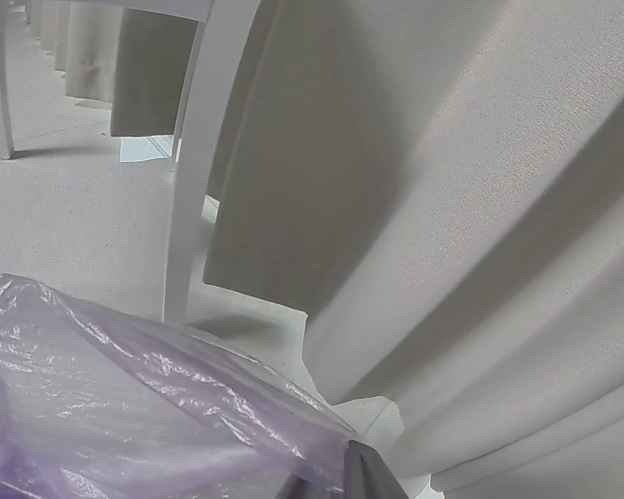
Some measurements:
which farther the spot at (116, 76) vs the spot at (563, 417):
spot at (116, 76)
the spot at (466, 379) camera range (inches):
12
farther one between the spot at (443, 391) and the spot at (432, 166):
spot at (443, 391)
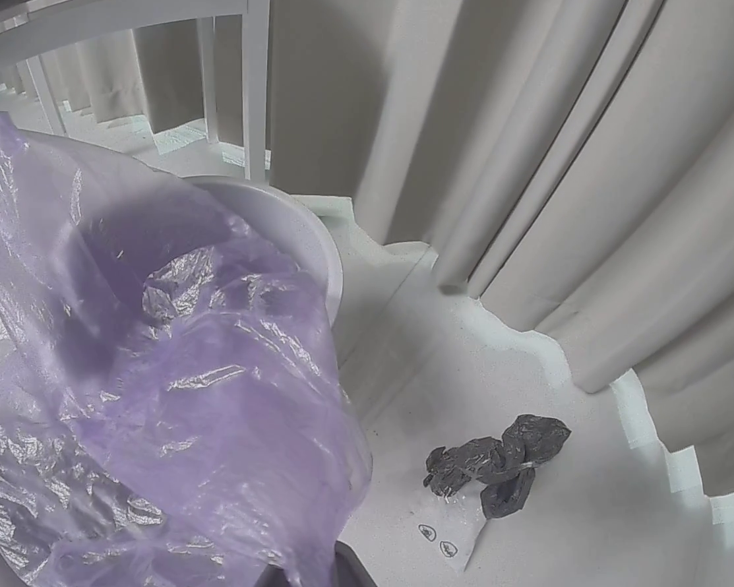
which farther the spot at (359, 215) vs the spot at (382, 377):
spot at (359, 215)
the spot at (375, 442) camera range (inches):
16
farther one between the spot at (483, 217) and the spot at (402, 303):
spot at (402, 303)
